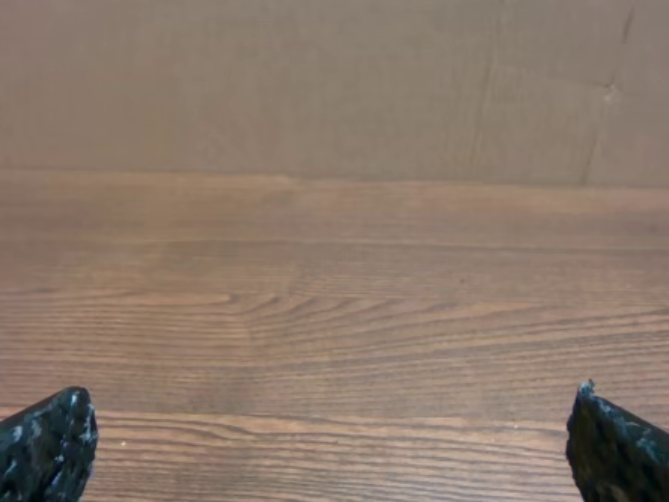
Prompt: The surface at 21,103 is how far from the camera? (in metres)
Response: Roughly 0.59m.

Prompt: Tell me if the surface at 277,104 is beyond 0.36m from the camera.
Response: yes

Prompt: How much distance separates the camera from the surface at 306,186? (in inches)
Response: Approximately 23in.

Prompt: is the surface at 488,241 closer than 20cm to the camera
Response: no

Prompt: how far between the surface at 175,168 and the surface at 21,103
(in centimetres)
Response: Roughly 20cm in a straight line.

